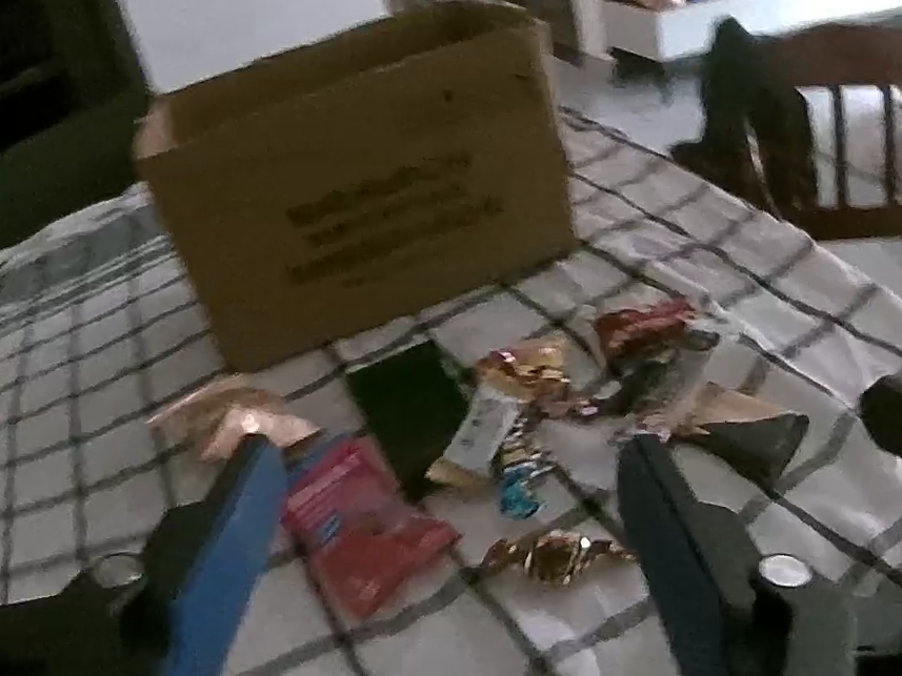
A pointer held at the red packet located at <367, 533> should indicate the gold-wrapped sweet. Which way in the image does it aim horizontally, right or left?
right
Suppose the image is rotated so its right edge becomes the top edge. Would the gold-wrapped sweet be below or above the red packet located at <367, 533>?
above
